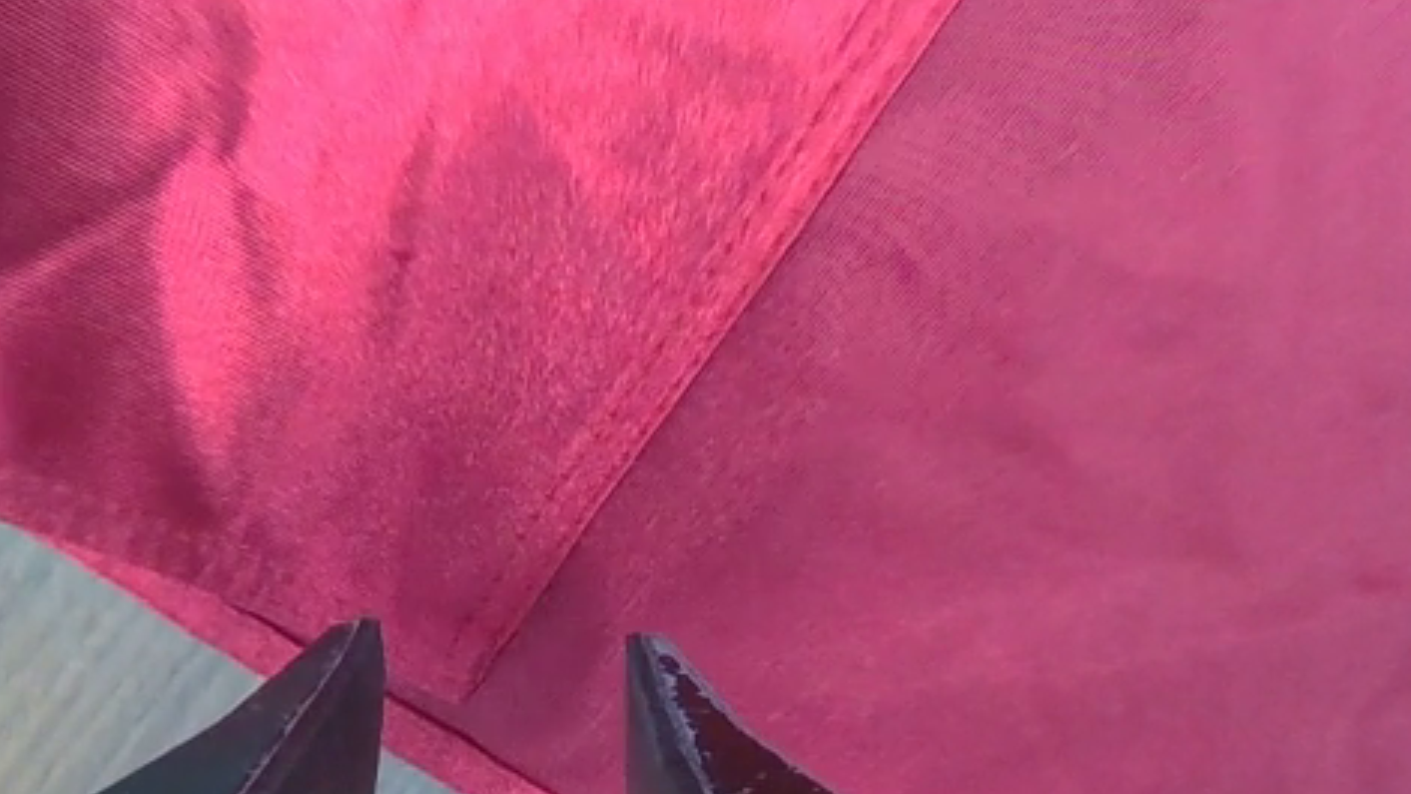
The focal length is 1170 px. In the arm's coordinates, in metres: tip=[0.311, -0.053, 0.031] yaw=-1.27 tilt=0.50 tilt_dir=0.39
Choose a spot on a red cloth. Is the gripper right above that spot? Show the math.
Red cloth: at (316, 175)
Going straight down, the gripper lands at: (512, 582)
Offset right in the image ~ -0.025 m
Offset up in the image ~ 0.057 m
Image right, in the arm's axes = (cos(yaw), sin(yaw)) = (cos(-1.27), sin(-1.27)) = (0.296, -0.955)
Image up, in the arm's axes = (-sin(yaw), cos(yaw)) = (0.955, 0.296)
Move = offset right * image right + offset up * image up = -0.025 * (0.296, -0.955) + 0.057 * (0.955, 0.296) = (0.047, 0.041) m
Target = tip + move = (0.311, -0.053) + (0.047, 0.041) = (0.358, -0.012) m
Length of the move = sqrt(0.047**2 + 0.041**2) = 0.062 m
Lined up (within 0.02 m)? 0.062 >= 0.02, so no
